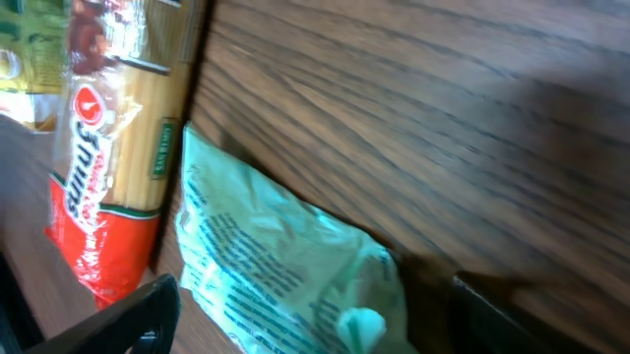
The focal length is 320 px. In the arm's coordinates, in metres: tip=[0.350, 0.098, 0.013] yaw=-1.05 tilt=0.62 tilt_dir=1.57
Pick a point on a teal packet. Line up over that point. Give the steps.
Teal packet: pixel (285, 265)
Going straight down, the gripper lands at: (311, 292)
Gap right in the image ≈ -0.010 m
Gap up in the image ≈ 0.006 m
Image right, in the arm's axes = (cos(yaw), sin(yaw)) = (cos(-1.05), sin(-1.05)) = (0.498, -0.867)
Image up, in the arm's axes = (-sin(yaw), cos(yaw)) = (0.867, 0.498)
Move = gap right · image right + gap up · image up = -0.010 · (0.498, -0.867) + 0.006 · (0.867, 0.498) = (0.000, 0.012) m
Target = tip + move = (0.350, 0.098) + (0.000, 0.012) = (0.350, 0.110) m
Distance to move = √(0.000² + 0.012²) = 0.012 m
Lined up already (within 0.02 m)? 0.012 < 0.02, so yes
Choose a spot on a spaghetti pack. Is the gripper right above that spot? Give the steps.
Spaghetti pack: pixel (117, 147)
Going straight down, the gripper lands at: (311, 292)
Gap right in the image ≈ -0.110 m
Gap up in the image ≈ 0.040 m
Image right, in the arm's axes = (cos(yaw), sin(yaw)) = (cos(-1.05), sin(-1.05)) = (0.498, -0.867)
Image up, in the arm's axes = (-sin(yaw), cos(yaw)) = (0.867, 0.498)
Move = gap right · image right + gap up · image up = -0.110 · (0.498, -0.867) + 0.040 · (0.867, 0.498) = (-0.020, 0.115) m
Target = tip + move = (0.350, 0.098) + (-0.020, 0.115) = (0.330, 0.213) m
Distance to move = √((-0.020)² + 0.115²) = 0.117 m
Lined up (within 0.02 m)? 0.117 ≥ 0.02, so no
